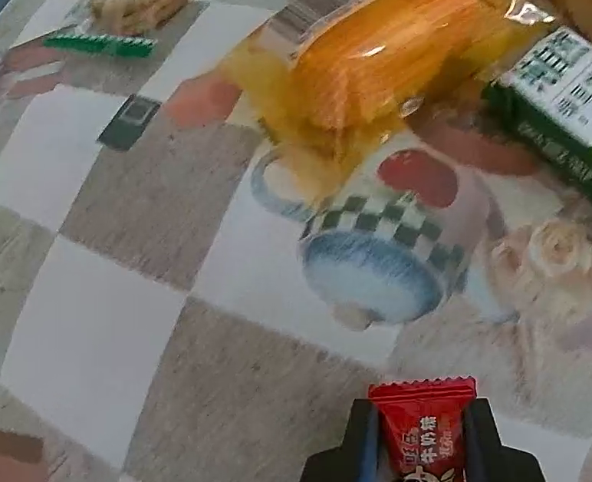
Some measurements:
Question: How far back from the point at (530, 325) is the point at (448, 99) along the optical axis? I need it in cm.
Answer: 3.5 centimeters.

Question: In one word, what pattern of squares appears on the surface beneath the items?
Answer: Checked

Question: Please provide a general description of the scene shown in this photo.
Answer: A dark gripper at the bottom of the view holds a small red wrapped item with pale printed characters. Beneath it is a checked covering in grey and white, decorated with printed kitchen-style pictures. Along the top are a shiny orange and yellow package, part of a green and white box, and part of another wrapped item with a green edge.

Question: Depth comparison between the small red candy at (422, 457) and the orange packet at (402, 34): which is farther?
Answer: The orange packet.

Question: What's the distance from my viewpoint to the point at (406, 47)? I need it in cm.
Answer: 13.2 centimeters.

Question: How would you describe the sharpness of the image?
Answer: The image is somewhat soft and lacks fine detail.

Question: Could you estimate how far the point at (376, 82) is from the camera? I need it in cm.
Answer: 13.4 centimeters.

